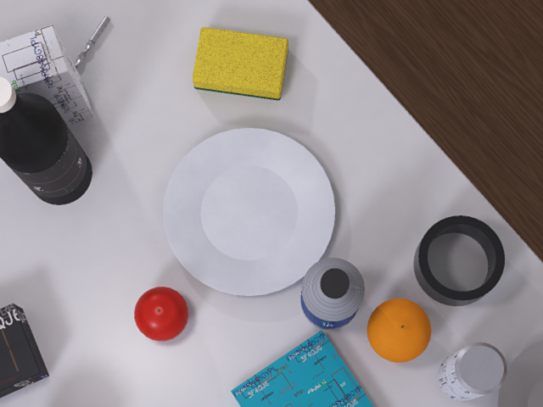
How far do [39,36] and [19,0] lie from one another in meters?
0.21

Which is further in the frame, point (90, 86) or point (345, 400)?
point (90, 86)

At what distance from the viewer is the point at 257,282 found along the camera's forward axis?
1.26m

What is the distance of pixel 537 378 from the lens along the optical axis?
124.0cm

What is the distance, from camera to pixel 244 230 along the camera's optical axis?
1282 mm

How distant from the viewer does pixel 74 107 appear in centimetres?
126.8

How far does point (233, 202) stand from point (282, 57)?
0.18m

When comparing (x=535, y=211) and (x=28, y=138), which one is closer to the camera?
(x=28, y=138)

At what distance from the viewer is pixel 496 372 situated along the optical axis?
111.4 cm

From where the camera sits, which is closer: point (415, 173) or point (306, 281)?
point (306, 281)

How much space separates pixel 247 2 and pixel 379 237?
0.33 meters

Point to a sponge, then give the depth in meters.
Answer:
(240, 64), 1.299 meters

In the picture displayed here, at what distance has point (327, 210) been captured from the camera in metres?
1.28

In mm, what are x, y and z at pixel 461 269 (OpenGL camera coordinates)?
(219, -76, -1273)

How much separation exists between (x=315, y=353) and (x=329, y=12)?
3.178 ft

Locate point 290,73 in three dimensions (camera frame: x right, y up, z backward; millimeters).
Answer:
(23, 157, -1329)

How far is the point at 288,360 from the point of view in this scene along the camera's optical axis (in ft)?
4.06

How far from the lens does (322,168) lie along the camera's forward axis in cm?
128.6
